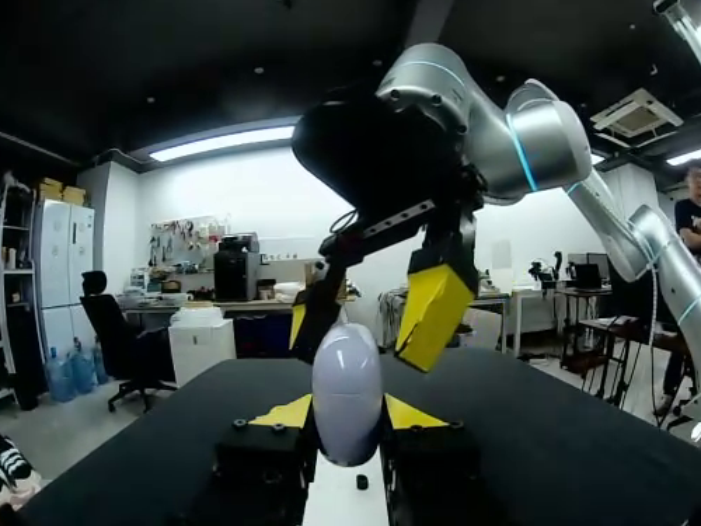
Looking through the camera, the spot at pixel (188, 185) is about three hundred twenty centimetres away.
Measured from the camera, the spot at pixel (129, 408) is one hundred sixty-three centimetres away.
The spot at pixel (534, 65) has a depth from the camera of two hundred thirty-two centimetres.
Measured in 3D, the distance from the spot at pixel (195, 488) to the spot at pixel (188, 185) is three hundred seventy-three centimetres.
